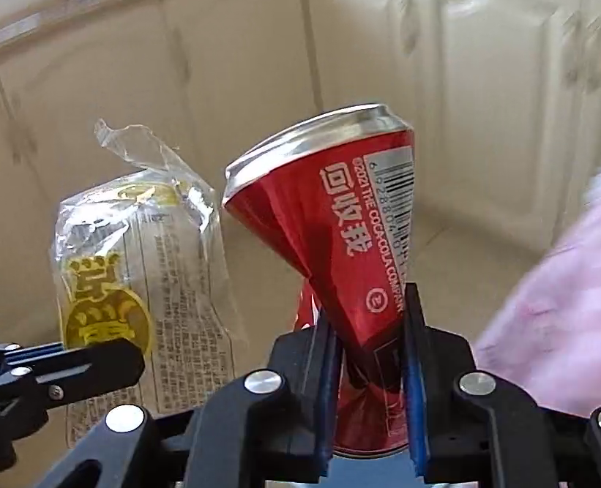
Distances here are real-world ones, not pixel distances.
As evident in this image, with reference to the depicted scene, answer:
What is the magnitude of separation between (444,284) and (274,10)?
0.875 m

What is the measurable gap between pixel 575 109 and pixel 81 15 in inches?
42.33

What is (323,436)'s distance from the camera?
0.258 ft

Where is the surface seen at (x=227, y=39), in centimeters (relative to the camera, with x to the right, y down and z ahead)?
(-20.7, -52.7, 109.8)

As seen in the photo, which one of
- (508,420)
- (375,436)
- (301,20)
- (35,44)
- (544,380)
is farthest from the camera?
(301,20)

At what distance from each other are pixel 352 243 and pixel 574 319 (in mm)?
125

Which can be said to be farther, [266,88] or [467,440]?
[266,88]

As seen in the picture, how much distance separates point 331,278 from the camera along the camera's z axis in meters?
0.101

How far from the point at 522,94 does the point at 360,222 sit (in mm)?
898

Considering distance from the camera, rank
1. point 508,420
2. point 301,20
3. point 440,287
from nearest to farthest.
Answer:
1. point 508,420
2. point 440,287
3. point 301,20

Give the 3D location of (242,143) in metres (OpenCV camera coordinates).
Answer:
(-0.171, -0.287, 1.279)

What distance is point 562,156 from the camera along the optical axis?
2.694 feet

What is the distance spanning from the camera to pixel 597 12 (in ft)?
1.935

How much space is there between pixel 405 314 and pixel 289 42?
4.179 ft

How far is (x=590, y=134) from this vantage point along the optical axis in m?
0.741

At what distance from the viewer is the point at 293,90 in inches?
51.80

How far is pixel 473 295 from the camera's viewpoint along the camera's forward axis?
3.472 feet

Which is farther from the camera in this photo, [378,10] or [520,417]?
[378,10]

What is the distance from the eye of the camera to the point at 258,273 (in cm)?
127.2

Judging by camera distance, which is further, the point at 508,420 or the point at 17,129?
the point at 17,129

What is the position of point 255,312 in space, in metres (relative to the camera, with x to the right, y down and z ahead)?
(-0.117, 0.176, 1.161)

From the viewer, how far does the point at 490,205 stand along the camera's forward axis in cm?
106.2

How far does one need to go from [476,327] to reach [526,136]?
0.453 meters
